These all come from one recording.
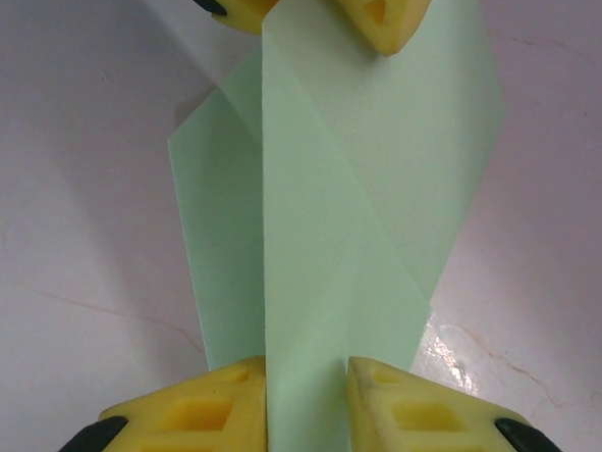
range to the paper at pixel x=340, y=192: 10.0 centimeters
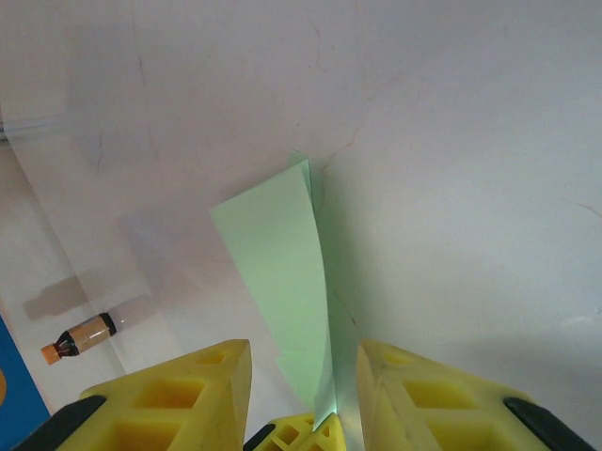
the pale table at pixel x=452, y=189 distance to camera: 12.5 centimeters
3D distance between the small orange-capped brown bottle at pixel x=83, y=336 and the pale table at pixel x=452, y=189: 62.3 centimeters
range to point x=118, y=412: 6.0 centimeters
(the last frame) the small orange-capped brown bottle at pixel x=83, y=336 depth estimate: 57.4 centimeters
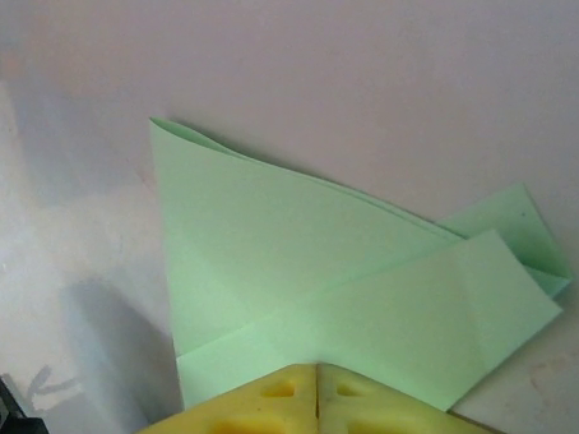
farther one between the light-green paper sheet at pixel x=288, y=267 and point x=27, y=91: point x=27, y=91
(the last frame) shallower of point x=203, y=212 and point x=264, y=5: point x=264, y=5
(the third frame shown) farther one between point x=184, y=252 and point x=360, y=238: point x=184, y=252
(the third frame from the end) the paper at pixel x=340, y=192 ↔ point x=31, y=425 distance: 9.1 centimeters
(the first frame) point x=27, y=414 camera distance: 9.3 centimeters
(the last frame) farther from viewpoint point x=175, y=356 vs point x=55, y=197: point x=55, y=197
